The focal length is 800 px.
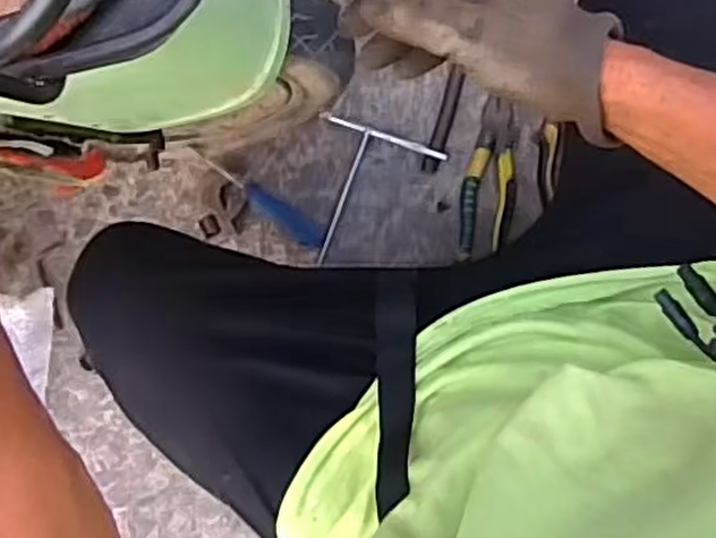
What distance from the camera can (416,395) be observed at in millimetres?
541

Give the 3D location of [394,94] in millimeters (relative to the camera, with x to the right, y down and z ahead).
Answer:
(40, -191, 873)

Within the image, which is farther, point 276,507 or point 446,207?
point 446,207

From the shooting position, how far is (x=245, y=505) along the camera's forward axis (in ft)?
1.954

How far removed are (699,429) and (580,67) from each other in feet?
0.602

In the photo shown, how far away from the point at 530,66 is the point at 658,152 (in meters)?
0.083

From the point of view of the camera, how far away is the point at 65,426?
3.148ft

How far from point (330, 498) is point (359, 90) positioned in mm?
476

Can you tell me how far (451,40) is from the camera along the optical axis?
15.55 inches

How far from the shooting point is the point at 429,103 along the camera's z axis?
2.843 ft

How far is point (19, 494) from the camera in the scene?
1.108 feet

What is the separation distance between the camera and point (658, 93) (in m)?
0.392

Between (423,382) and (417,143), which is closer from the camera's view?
(423,382)

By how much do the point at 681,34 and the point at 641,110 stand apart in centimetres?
22.8

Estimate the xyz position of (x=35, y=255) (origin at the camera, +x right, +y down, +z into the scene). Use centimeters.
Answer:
(-38.5, -1.6, 94.8)

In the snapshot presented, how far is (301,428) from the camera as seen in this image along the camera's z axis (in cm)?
58.5

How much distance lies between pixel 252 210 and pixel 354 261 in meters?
0.129

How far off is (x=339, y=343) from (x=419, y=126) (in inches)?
13.94

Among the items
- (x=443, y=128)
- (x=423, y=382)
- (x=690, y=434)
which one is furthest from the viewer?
(x=443, y=128)

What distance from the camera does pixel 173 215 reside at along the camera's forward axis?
921mm

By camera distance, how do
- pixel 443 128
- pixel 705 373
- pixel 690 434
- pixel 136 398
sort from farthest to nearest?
pixel 443 128 → pixel 136 398 → pixel 705 373 → pixel 690 434

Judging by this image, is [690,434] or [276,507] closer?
[690,434]

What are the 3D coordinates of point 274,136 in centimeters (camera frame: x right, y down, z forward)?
(-9.0, -14.4, 86.3)
